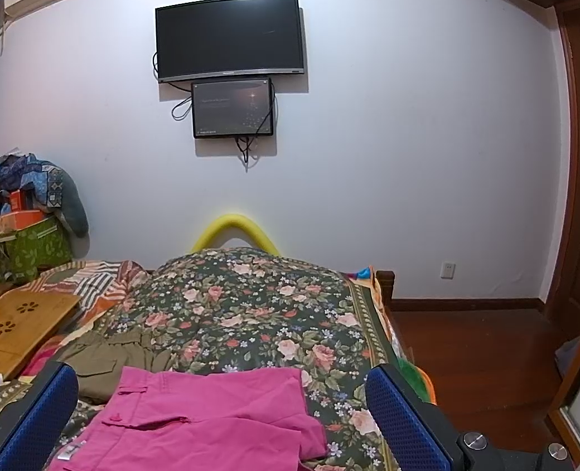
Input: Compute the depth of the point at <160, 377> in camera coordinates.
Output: About 0.513m
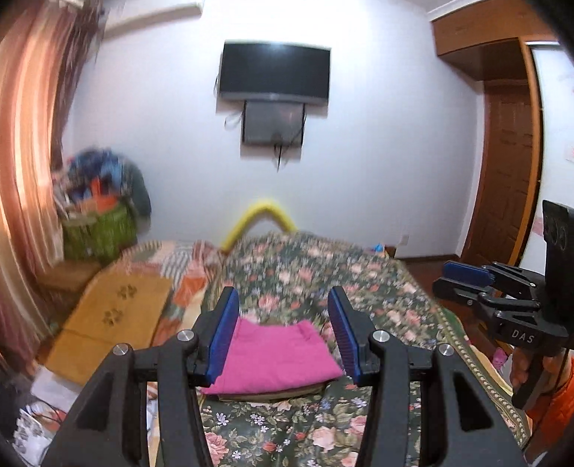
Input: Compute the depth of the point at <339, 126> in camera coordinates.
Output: About 1.458m
